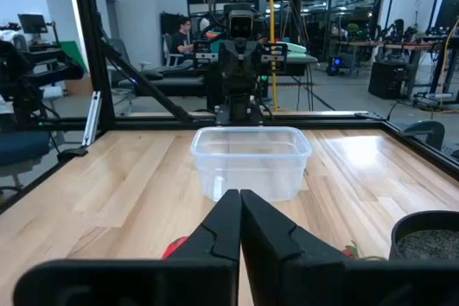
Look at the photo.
(1) Teleop check — nudging the hand 6 centimetres forward, would it still be short of the plant pot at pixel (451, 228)?
Solution: Yes
(2) Compute the x-y correction (end-effector frame, no approach) needed to point the gripper at the plant pot. Give it in cm.
Solution: 18 centimetres right and 8 centimetres down
